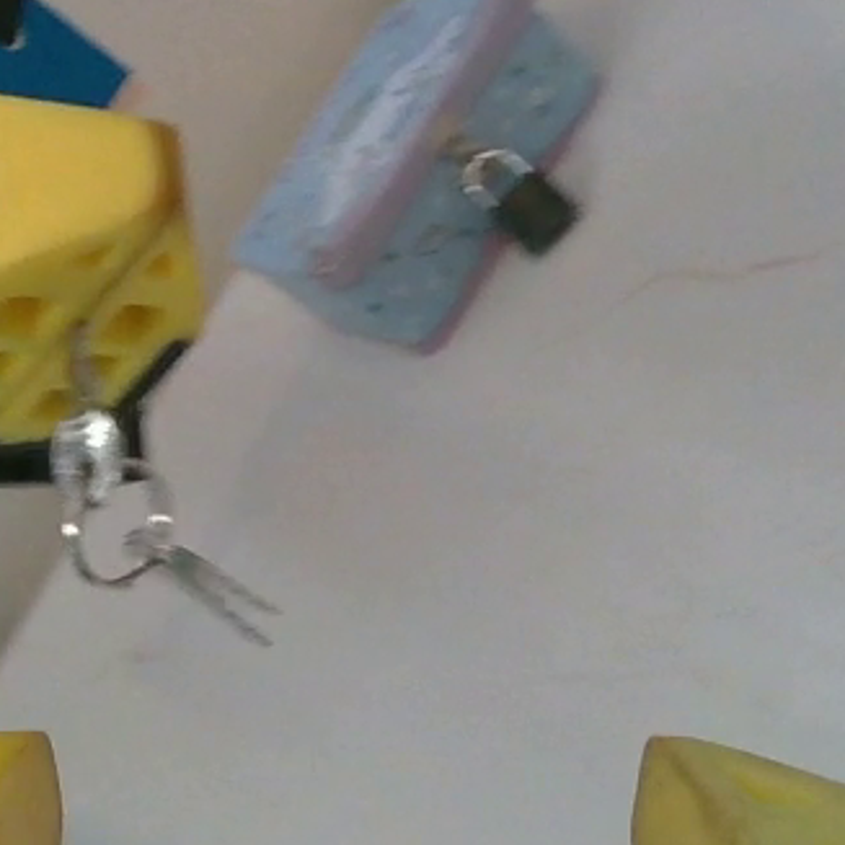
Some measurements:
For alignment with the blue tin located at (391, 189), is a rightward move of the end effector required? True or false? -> true
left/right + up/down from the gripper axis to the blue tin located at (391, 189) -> right: 0.8 inches and down: 1.7 inches
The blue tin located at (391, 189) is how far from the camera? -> 18.3 inches
